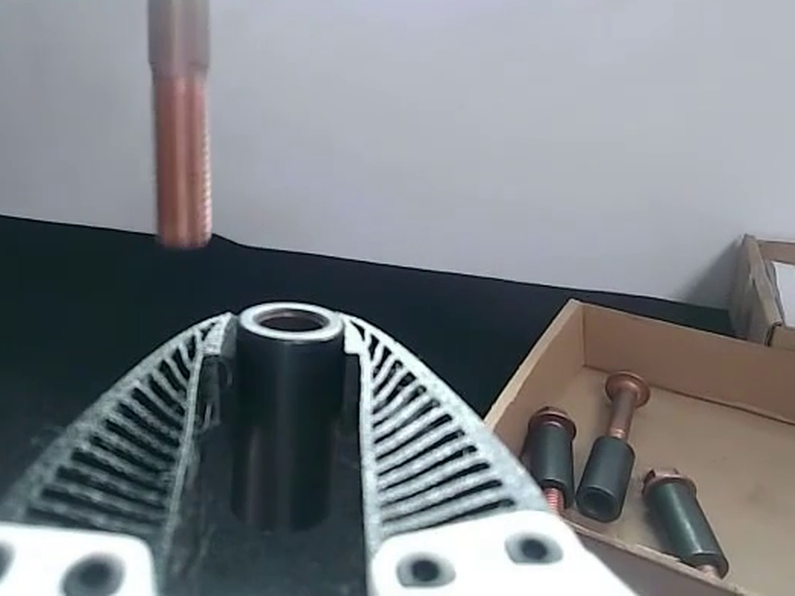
the box compared to the black sleeve, nearer	the black sleeve
